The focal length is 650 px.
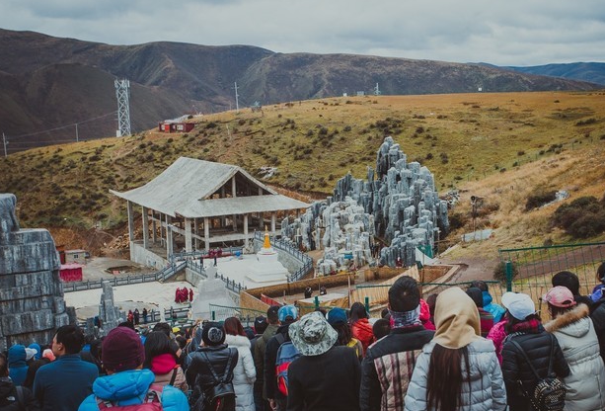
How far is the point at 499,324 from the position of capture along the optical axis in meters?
6.11

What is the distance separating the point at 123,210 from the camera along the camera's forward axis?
6761 cm

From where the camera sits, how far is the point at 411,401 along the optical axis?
4519 millimetres

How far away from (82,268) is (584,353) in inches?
1734

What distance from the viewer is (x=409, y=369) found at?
191 inches

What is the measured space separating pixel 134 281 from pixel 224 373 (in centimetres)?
3171

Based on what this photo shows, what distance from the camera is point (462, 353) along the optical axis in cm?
449

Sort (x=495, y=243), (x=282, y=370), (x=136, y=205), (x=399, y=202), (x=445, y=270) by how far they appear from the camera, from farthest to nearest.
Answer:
(x=136, y=205), (x=399, y=202), (x=495, y=243), (x=445, y=270), (x=282, y=370)

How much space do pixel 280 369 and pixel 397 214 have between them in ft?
99.2

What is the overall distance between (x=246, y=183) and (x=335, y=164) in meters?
25.1

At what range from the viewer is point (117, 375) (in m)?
4.37

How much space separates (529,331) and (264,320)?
134 inches

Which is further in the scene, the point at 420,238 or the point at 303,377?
the point at 420,238

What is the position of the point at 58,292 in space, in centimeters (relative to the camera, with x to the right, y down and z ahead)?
(-610, 218, 1647)

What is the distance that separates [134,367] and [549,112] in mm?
75553

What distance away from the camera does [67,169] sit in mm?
79652

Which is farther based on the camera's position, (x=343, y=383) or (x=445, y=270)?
(x=445, y=270)

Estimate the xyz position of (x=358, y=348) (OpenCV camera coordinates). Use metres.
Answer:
(0.52, 1.33, 6.08)

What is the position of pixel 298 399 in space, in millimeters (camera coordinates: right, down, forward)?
(-31, 1517, 5121)

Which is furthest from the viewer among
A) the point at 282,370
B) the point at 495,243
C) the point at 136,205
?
the point at 136,205

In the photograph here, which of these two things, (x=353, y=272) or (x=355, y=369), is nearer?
(x=355, y=369)

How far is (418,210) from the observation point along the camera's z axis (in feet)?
115

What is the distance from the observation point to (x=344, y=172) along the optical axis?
64694 millimetres
